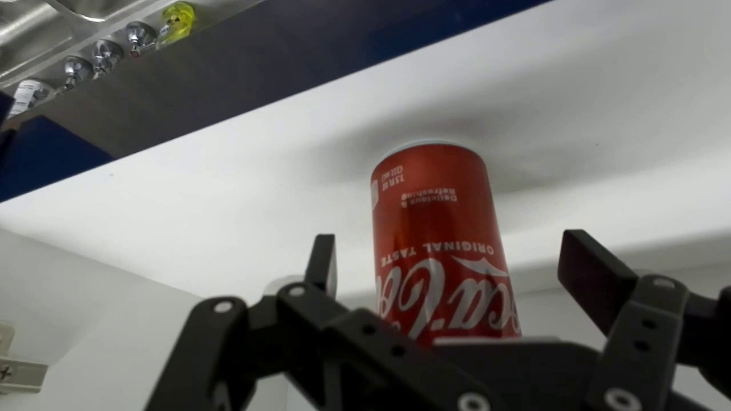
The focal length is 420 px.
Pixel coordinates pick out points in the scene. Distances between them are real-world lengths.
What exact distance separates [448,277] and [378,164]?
0.071m

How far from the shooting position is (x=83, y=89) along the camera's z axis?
236 mm

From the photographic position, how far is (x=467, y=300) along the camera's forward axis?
0.151 m

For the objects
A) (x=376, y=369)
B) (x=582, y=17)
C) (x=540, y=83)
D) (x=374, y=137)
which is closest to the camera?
(x=376, y=369)

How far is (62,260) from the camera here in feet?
0.909

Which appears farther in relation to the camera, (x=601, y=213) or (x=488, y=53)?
(x=601, y=213)

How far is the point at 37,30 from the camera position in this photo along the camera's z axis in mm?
933

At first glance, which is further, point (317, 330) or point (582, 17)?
point (582, 17)

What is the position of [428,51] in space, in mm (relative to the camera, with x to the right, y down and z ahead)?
(21, -53, 144)

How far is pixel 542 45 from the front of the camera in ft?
0.471

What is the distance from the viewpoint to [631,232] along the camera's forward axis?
28.7cm

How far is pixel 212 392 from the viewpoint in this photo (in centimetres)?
8.2

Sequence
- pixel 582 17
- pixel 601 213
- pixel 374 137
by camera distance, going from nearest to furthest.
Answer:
pixel 582 17 → pixel 374 137 → pixel 601 213

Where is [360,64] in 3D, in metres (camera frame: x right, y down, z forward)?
(-0.003, -0.052, 0.153)

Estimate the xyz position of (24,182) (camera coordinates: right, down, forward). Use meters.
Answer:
(-0.180, -0.012, 0.219)

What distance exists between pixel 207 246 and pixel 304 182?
0.112 metres

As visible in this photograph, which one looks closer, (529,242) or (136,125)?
(136,125)

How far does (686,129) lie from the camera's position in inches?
7.34

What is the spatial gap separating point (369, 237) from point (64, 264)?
203 millimetres

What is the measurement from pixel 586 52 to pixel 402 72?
65mm

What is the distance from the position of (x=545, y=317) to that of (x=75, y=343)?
1.200 feet

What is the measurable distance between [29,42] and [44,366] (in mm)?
1016

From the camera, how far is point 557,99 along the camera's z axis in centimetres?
16.7
